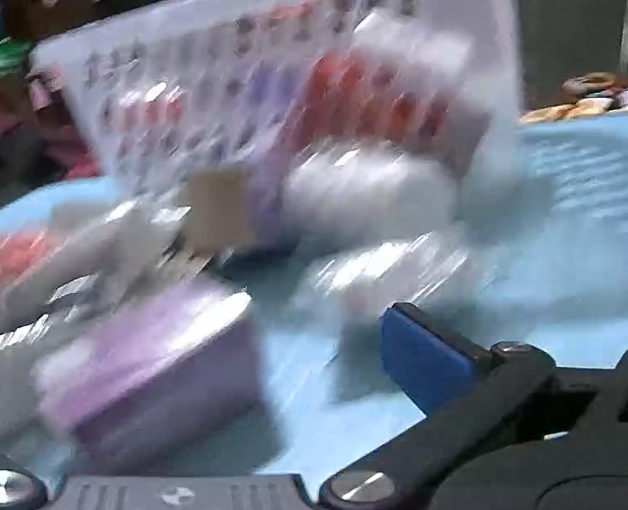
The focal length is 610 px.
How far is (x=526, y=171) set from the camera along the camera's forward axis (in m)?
0.325

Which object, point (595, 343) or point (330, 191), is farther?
point (330, 191)

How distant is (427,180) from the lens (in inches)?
9.35

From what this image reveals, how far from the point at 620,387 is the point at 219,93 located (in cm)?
25.6

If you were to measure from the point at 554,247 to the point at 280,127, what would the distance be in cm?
14.3

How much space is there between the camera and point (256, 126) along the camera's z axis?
0.302 metres

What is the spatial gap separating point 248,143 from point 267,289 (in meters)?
0.085

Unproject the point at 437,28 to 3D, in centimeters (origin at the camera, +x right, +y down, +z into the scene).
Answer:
(5.7, -9.6, 25.2)

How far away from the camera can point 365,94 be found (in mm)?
276

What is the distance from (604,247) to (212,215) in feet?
0.552

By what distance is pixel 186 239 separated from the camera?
0.884 ft

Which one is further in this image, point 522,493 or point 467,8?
point 467,8

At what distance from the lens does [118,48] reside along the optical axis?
0.294 m

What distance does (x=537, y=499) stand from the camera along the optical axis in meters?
0.059

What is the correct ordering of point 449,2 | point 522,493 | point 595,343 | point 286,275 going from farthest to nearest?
point 286,275 > point 449,2 > point 595,343 > point 522,493

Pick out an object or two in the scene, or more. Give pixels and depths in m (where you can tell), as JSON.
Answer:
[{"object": "purple pack", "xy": [155, 377]}, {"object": "translucent white lattice basket", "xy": [301, 48], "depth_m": 0.271}]

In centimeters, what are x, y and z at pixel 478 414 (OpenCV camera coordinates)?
(2.3, 2.2, 7.9)

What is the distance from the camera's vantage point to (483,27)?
9.87 inches
